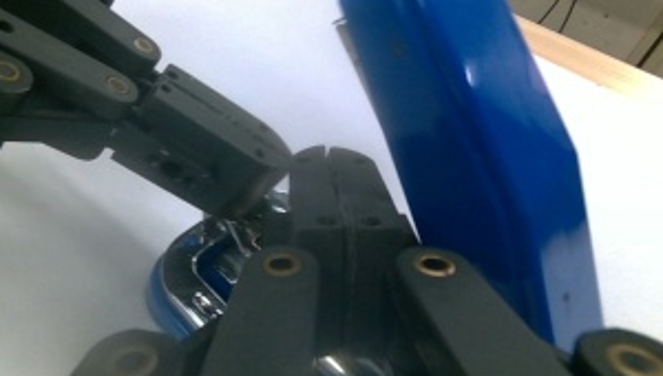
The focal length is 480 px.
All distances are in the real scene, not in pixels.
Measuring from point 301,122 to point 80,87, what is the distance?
0.407ft

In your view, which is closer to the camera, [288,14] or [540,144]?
[540,144]

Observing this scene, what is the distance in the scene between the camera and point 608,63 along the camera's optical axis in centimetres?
35.8

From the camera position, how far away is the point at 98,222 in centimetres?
15.3

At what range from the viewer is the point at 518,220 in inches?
2.81

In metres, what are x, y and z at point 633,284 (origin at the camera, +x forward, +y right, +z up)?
(0.185, 0.107, -0.034)

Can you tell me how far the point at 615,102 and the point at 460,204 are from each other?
9.65 inches

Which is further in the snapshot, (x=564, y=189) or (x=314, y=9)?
(x=314, y=9)

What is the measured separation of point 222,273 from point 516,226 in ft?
0.274

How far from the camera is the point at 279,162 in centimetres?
11.3

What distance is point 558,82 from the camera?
27.6cm

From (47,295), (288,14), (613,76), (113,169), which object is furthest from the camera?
(613,76)

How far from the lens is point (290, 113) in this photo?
21.2 cm

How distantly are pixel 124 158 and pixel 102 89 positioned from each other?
0.071ft

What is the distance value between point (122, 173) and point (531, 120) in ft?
0.466

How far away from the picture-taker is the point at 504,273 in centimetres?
7.5

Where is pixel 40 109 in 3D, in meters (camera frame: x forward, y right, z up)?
(0.087, -0.056, 0.015)

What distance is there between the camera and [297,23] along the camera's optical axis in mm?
269

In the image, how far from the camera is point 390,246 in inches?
3.01

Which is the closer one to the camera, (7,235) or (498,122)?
(498,122)

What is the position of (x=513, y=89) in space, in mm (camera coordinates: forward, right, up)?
(74, 27, 15)

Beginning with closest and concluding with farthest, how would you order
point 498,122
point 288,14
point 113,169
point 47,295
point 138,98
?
point 498,122 < point 138,98 < point 47,295 < point 113,169 < point 288,14

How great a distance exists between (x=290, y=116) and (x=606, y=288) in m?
0.135
